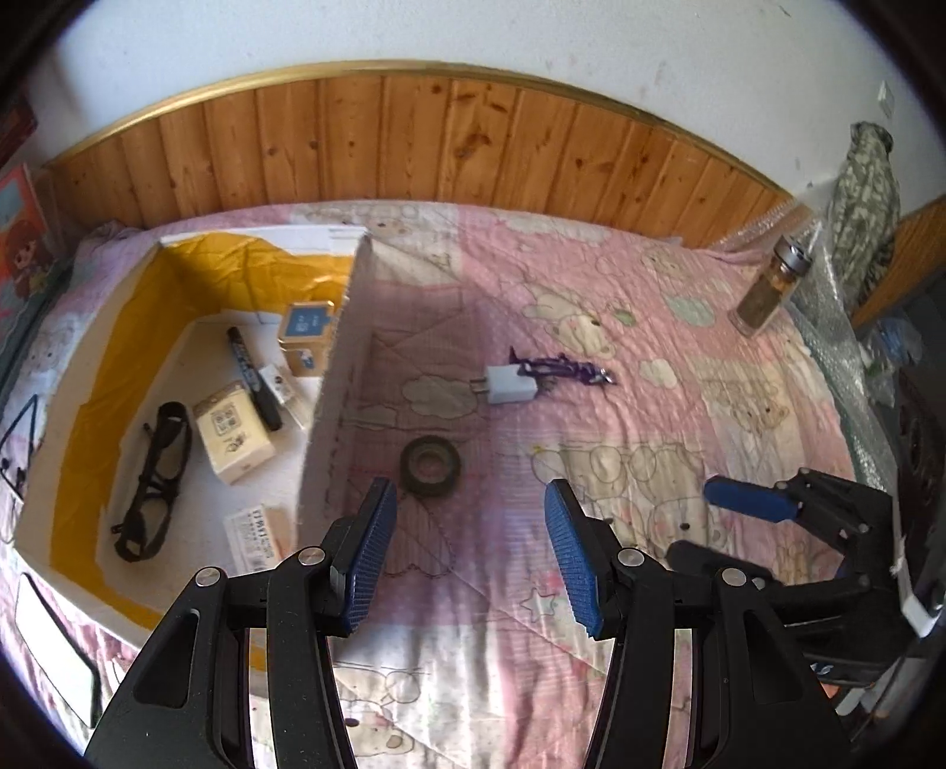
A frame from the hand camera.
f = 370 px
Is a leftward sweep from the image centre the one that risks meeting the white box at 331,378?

yes

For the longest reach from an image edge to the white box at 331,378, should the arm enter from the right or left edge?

right

